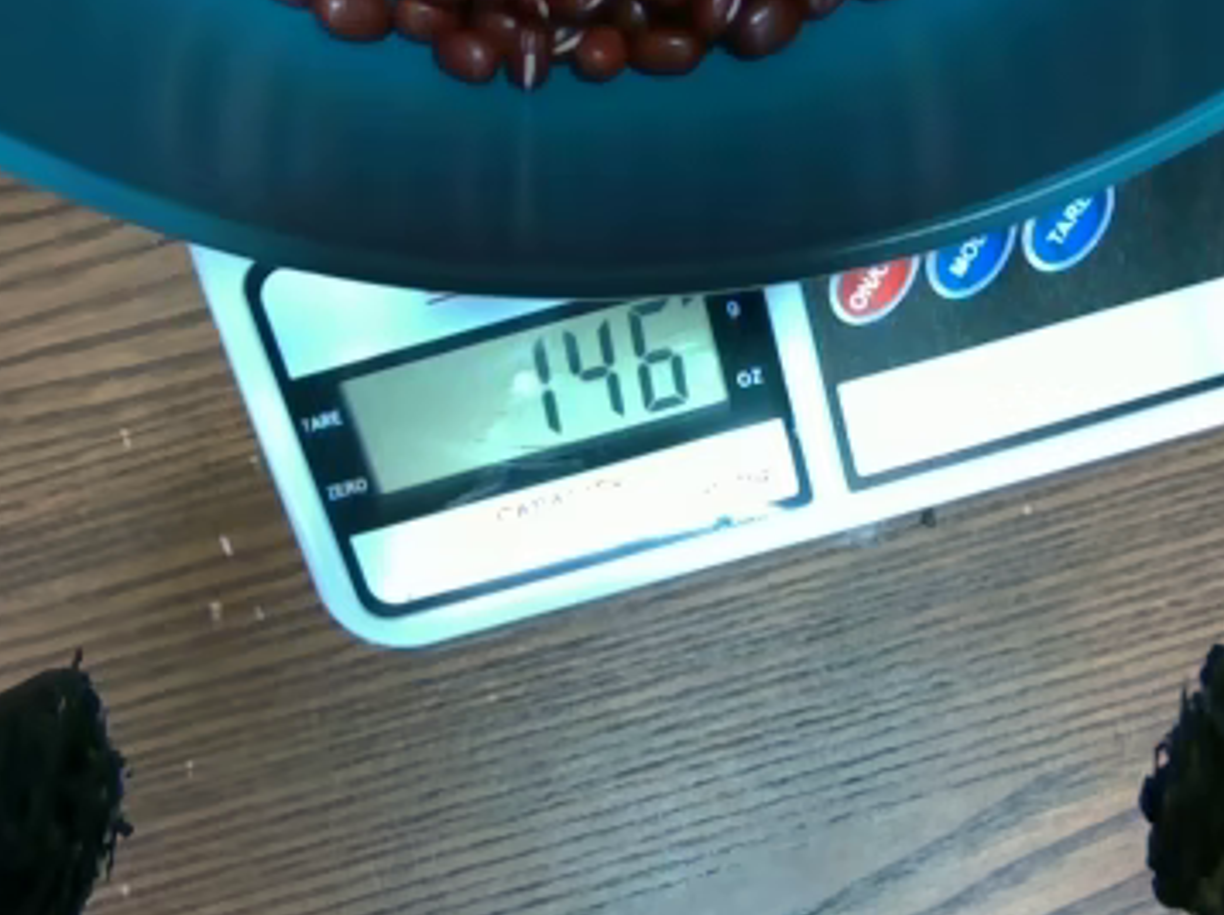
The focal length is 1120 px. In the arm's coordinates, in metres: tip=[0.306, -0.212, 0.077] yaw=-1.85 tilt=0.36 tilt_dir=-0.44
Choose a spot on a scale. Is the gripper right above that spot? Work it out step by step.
Scale: at (1050, 378)
Going straight down, the gripper lands at: (628, 527)
Gap right in the picture ≈ 0.062 m
Gap up in the picture ≈ 0.023 m
Picture right, in the arm's axes = (cos(yaw), sin(yaw)) = (cos(-1.85), sin(-1.85)) = (-0.276, -0.961)
Picture up, in the arm's axes = (-sin(yaw), cos(yaw)) = (0.961, -0.276)
Move = gap right × picture right + gap up × picture up = 0.062 × (-0.276, -0.961) + 0.023 × (0.961, -0.276) = (0.005, -0.066) m
Goal = tip + move = (0.306, -0.212) + (0.005, -0.066) = (0.311, -0.278) m
Length of the move = √(0.005² + (-0.066)²) = 0.066 m
Lined up (within 0.02 m)? 0.066 ≥ 0.02, so no
